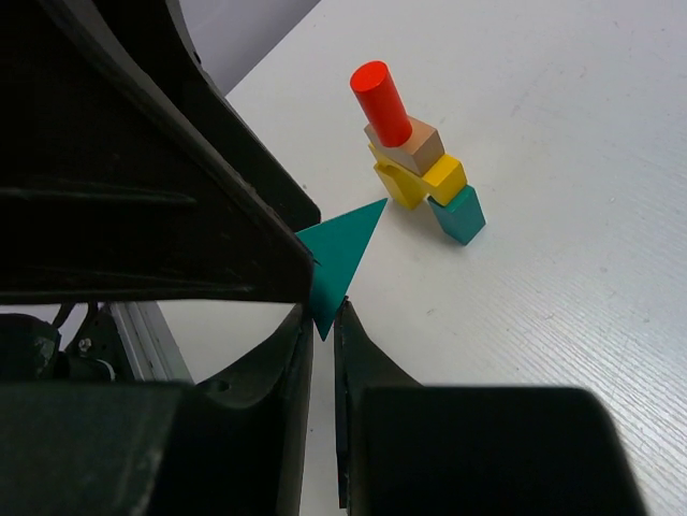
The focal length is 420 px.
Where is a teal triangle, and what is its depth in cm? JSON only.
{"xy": [337, 242], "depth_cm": 13.3}
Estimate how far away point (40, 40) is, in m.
0.082
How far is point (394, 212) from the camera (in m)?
0.380
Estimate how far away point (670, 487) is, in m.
0.223
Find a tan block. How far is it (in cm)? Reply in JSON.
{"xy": [423, 147], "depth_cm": 27.4}
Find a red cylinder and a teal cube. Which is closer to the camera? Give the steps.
Red cylinder: pixel (373, 86), depth ≈ 23.9 cm
Teal cube: pixel (462, 217), depth ≈ 30.9 cm
Comparison: 23.9 < 30.9
Closer to the camera: red cylinder
